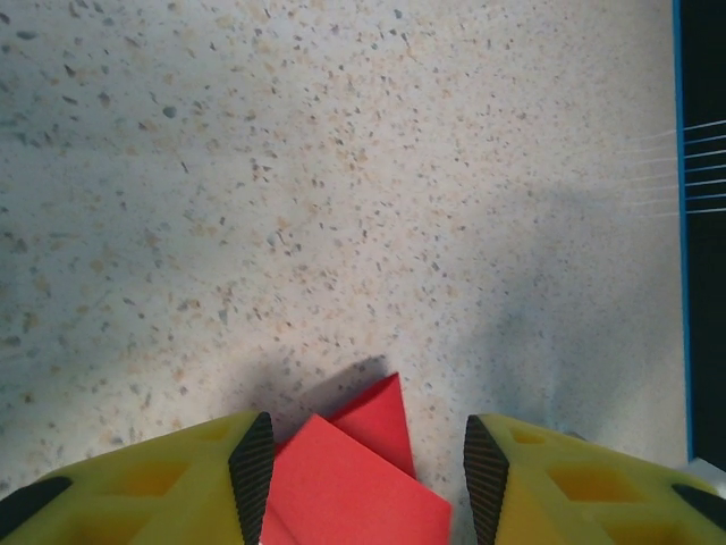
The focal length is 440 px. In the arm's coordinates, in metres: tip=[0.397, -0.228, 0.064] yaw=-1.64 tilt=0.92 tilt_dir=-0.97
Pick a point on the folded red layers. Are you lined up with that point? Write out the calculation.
Folded red layers: pixel (340, 489)
Where the gripper would land if it went straight down: (241, 392)
Offset right in the image: about 0.036 m
Offset up in the image: about -0.038 m
Image right, in the arm's axes = (cos(yaw), sin(yaw)) = (cos(-1.64), sin(-1.64)) = (-0.069, -0.998)
Image up, in the arm's axes = (-sin(yaw), cos(yaw)) = (0.998, -0.069)
Move = offset right * image right + offset up * image up = 0.036 * (-0.069, -0.998) + (-0.038) * (0.998, -0.069) = (-0.040, -0.033) m
Target = tip + move = (0.397, -0.228) + (-0.040, -0.033) = (0.357, -0.261) m
Distance to move = sqrt((-0.040)^2 + (-0.033)^2) = 0.052 m
Lined up (within 0.02 m)? 0.052 >= 0.02, so no
